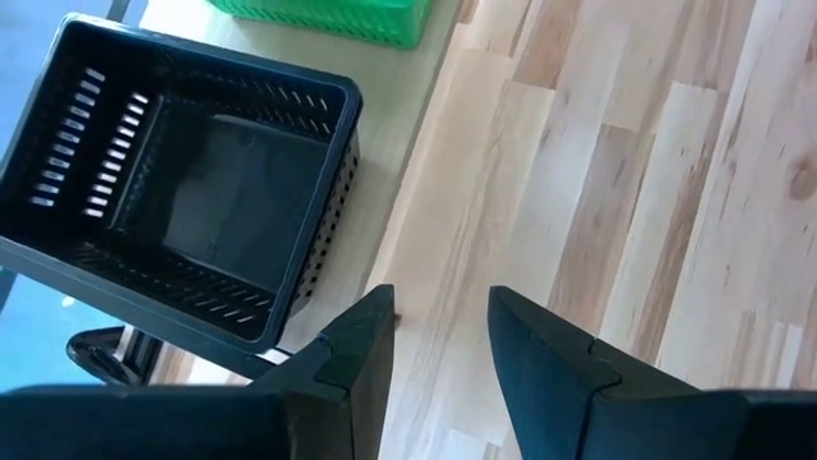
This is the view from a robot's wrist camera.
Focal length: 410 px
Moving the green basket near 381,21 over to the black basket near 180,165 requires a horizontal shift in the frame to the left.
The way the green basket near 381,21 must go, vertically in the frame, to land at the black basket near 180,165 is down.
